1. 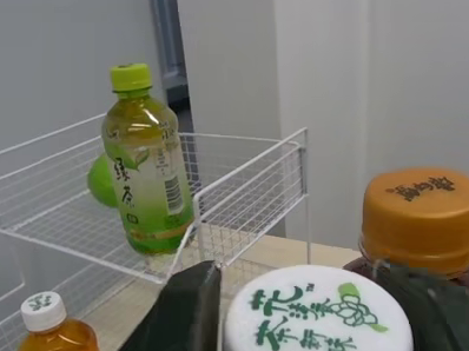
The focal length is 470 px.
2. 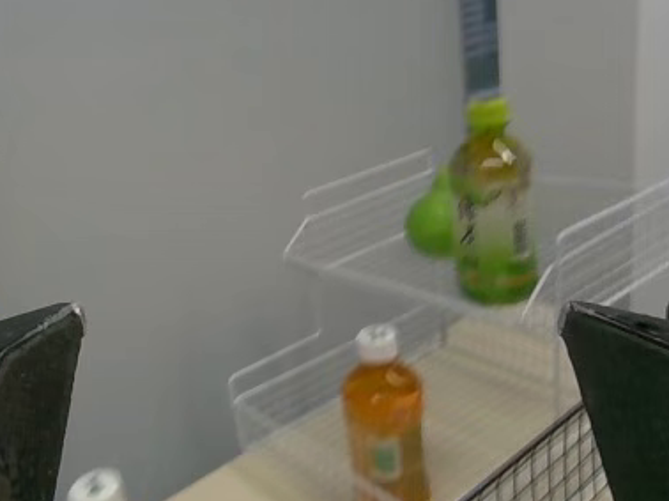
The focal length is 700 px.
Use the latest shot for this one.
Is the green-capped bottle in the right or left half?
right
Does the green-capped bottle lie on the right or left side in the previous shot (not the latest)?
left
